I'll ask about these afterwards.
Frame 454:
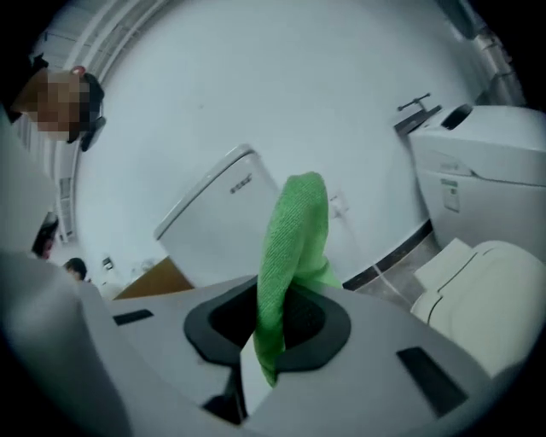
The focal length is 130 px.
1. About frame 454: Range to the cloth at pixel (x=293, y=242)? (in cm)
Its depth is about 8 cm.
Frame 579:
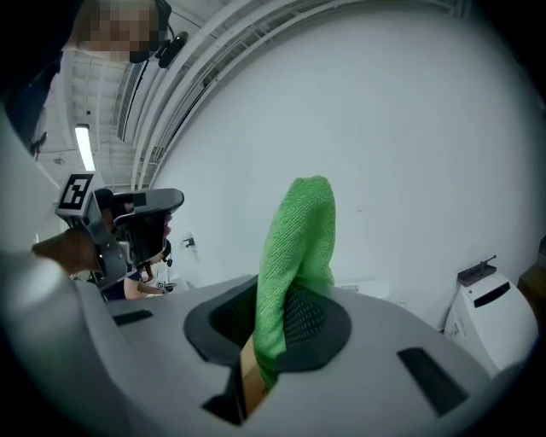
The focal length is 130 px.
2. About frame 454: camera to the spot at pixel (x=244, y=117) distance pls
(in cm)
38 cm, roughly.
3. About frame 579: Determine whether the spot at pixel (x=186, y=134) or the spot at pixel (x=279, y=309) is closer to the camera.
Closer: the spot at pixel (x=279, y=309)
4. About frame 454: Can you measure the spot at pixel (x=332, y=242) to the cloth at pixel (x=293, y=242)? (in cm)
Somewhere around 44 cm.
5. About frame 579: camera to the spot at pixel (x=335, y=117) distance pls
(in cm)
Roughly 56 cm from the viewpoint.
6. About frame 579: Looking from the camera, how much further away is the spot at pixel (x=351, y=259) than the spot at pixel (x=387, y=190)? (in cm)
The gap is 11 cm.
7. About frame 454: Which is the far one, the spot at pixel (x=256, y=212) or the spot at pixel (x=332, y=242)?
The spot at pixel (x=332, y=242) is further.
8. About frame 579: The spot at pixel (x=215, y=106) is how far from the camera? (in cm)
Close to 104 cm.
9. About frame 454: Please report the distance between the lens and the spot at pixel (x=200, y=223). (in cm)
26 cm or so.
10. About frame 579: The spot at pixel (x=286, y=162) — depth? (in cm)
Approximately 73 cm.
